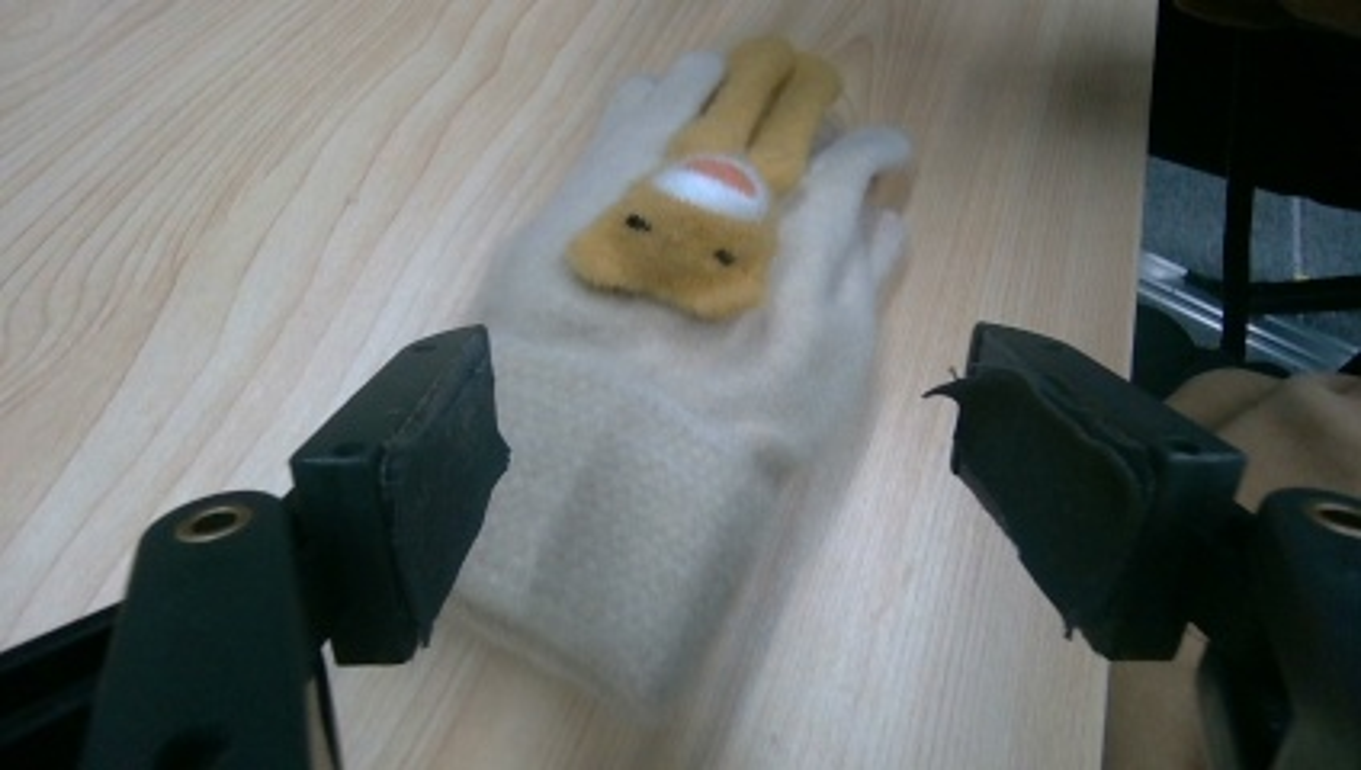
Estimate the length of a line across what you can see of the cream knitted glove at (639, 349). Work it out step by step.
Real size ≈ 8.7 cm
Opposite edges: (495, 259), (810, 457)
Apparent size = √((810 - 495)² + (457 - 259)²) = 372 px
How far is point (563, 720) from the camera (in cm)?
14.6
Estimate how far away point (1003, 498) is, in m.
0.092
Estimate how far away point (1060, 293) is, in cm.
22.4
